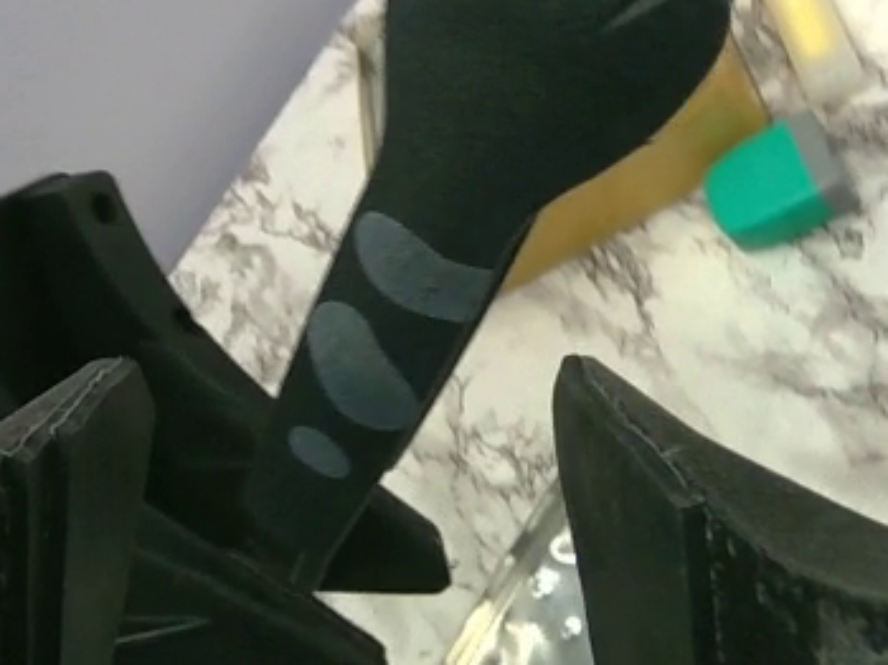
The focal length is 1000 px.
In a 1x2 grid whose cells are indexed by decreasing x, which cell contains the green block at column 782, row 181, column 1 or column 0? column 0
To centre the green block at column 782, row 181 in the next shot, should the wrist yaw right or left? right
